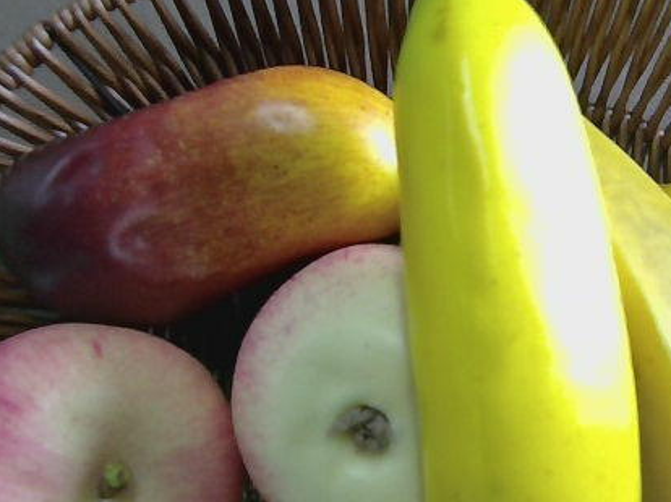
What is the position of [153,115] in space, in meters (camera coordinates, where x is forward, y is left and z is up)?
(0.192, 0.045, 0.034)

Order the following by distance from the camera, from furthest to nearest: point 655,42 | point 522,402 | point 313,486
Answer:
point 655,42 > point 313,486 > point 522,402

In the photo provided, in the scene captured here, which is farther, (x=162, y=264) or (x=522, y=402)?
(x=162, y=264)

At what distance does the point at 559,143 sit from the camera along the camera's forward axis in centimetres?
12.4

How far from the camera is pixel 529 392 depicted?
0.12 meters

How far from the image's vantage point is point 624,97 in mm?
225

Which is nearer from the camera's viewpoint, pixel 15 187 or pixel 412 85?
pixel 412 85

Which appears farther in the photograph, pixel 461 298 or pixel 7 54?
pixel 7 54

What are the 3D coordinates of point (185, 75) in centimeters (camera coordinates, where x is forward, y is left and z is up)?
(23.4, 4.6, 5.4)

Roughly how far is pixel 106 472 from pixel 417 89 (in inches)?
4.43

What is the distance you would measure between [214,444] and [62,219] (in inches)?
2.71

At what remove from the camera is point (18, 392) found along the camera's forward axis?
0.571 feet

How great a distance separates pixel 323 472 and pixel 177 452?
0.04m

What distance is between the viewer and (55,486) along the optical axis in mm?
170

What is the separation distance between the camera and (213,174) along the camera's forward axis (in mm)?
190

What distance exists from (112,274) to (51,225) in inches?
0.81

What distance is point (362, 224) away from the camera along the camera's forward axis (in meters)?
0.19

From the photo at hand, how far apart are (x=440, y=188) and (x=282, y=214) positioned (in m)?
0.07

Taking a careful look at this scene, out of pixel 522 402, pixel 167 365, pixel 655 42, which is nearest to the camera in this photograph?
pixel 522 402

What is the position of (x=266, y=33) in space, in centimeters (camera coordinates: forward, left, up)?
(22.4, 2.0, 6.4)

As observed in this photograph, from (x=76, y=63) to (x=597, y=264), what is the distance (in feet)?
0.54

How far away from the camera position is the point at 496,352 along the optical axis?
4.71 inches

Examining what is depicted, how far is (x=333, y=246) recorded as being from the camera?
195 mm
